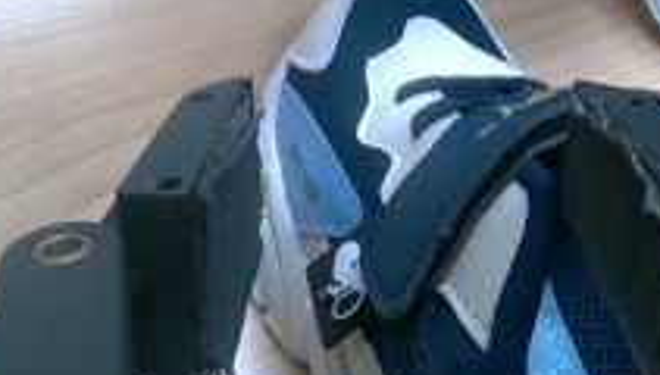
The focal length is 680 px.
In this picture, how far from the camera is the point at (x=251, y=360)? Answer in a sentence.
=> The point at (x=251, y=360) appears at a camera distance of 17.7cm.
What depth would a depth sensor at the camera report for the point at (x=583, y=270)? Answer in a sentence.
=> Measured from the camera, the point at (x=583, y=270) is 13.7cm away.
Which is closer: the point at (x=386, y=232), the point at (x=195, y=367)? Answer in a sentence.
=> The point at (x=386, y=232) and the point at (x=195, y=367) differ in depth, and the closer of them is the point at (x=195, y=367).
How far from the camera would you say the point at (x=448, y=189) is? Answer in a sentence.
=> Relative to the camera, the point at (x=448, y=189) sits at a depth of 11.8cm.
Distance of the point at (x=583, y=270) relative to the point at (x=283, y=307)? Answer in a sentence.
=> Going straight from the point at (x=283, y=307) to the point at (x=583, y=270) covers 7.4cm.
